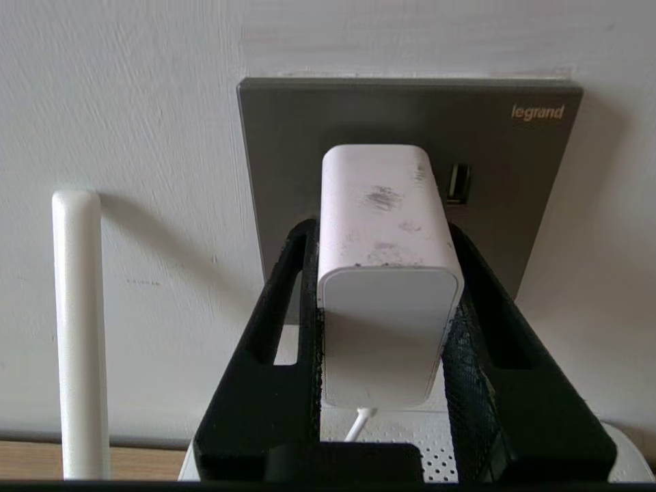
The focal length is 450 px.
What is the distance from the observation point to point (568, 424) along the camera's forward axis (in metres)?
0.067

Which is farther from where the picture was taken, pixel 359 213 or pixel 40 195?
pixel 40 195

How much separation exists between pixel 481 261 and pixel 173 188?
0.100 metres

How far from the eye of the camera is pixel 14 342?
0.684ft

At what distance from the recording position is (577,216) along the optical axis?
0.139 meters

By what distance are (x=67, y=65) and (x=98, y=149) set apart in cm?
2.6

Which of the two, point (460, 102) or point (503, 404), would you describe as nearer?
point (503, 404)

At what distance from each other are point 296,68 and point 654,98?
96mm

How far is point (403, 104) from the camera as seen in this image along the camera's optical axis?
11.5 cm

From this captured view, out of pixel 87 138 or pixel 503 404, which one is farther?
pixel 87 138

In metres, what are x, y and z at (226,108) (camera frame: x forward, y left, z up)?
(0.129, 0.029, 0.040)

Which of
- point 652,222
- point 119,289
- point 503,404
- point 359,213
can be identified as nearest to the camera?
point 503,404

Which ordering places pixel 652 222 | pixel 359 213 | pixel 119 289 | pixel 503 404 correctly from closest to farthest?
pixel 503 404, pixel 359 213, pixel 652 222, pixel 119 289

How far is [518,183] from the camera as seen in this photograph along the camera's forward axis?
126mm

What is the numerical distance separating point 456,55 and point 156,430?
0.782ft

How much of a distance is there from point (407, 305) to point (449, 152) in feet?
0.167

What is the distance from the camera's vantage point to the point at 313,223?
0.127 meters

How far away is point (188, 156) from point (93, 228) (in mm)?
43

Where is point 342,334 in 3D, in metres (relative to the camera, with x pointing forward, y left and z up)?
(0.100, -0.003, -0.020)

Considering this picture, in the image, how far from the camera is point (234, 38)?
11.7cm

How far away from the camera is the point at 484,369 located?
0.076 m

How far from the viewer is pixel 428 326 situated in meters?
0.098

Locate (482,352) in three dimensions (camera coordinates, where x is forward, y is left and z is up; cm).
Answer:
(8.0, -2.8, -2.0)
